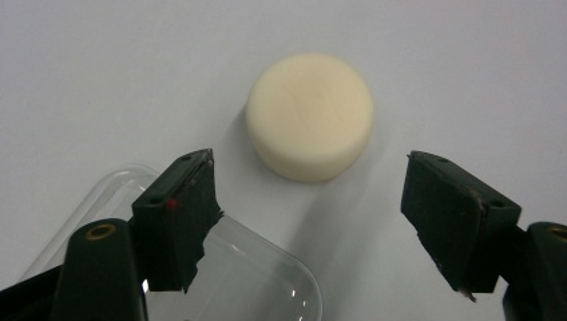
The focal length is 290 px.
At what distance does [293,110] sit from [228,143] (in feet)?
0.178

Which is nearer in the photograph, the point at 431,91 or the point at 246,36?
the point at 431,91

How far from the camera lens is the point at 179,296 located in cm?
14.9

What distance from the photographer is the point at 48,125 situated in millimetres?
187

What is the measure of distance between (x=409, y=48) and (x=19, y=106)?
262 millimetres

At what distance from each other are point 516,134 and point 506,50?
0.197 ft

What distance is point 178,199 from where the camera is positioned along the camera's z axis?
7.1 cm

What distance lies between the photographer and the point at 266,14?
20.7 centimetres

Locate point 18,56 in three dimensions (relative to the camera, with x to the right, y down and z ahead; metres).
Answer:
(-0.190, -0.074, 0.206)

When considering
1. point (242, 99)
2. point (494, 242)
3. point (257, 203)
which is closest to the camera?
point (494, 242)

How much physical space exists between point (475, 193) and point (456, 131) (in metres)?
0.118

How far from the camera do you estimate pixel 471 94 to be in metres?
0.178

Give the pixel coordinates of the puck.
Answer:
(309, 115)

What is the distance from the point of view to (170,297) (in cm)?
14.9

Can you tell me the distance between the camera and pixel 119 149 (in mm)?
178

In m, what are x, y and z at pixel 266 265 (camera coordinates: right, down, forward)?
(-0.009, 0.055, 0.152)

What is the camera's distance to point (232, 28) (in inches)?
8.05

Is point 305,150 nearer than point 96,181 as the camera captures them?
Yes
